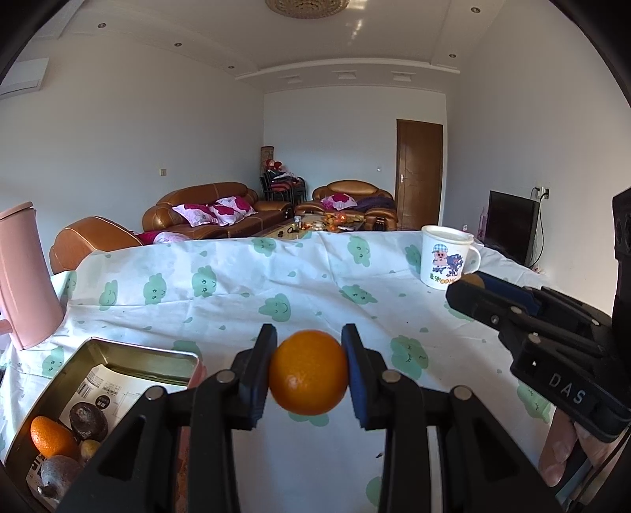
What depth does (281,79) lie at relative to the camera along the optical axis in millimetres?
3339

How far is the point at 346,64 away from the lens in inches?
107.06

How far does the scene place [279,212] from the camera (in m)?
3.38

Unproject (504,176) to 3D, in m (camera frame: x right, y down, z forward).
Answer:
(1.928, -0.917, 1.656)

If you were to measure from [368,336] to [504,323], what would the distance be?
7.31 inches

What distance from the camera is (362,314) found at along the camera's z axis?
303mm

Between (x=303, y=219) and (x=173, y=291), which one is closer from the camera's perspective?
(x=173, y=291)

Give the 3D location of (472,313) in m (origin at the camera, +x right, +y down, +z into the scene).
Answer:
(0.092, 0.024, 0.111)

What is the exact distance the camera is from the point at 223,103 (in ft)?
10.02

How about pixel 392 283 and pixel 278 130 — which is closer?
pixel 392 283

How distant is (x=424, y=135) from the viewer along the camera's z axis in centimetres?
351.2

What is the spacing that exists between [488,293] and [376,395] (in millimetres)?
90

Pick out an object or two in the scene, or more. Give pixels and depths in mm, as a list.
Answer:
- white cloth (237, 288): 378 mm
- open tin (130, 355): 179 mm

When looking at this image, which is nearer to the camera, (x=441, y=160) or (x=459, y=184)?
(x=459, y=184)

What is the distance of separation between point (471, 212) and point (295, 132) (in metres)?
3.45

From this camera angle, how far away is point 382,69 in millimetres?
2704

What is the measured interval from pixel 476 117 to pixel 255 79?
3627 millimetres

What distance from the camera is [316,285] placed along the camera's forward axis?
399 mm
